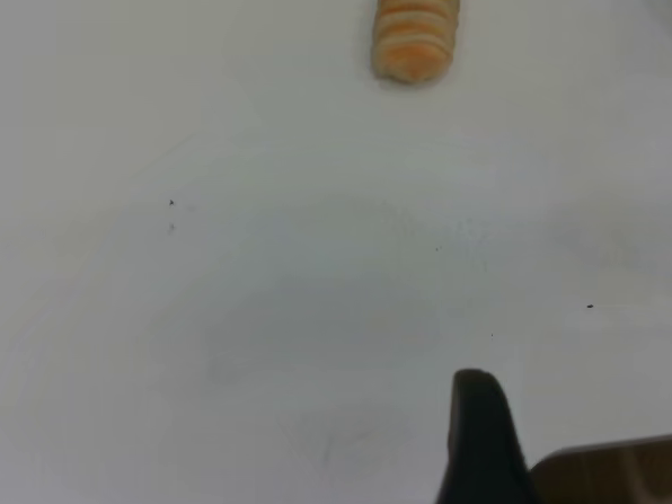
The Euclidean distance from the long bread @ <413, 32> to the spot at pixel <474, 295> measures 20.9 cm.
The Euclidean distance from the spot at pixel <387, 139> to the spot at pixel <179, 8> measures 21.7 cm.
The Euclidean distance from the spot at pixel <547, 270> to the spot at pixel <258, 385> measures 21.1 cm.
